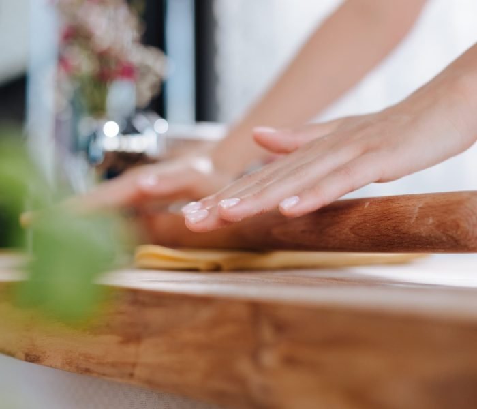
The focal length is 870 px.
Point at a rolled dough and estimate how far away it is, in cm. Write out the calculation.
Position in the image: (257, 260)
Edge pixels: (135, 260), (423, 255)
Size in pixels = √((423 − 135)² + (260 − 255)²) = 288 px
True size ≈ 19.0 cm
Distance = focal length × true size ÷ size in pixels = 870 × 19.0 ÷ 288 = 57.4 cm
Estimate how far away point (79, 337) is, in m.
0.41
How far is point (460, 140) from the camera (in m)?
0.56
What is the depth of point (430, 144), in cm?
55.5
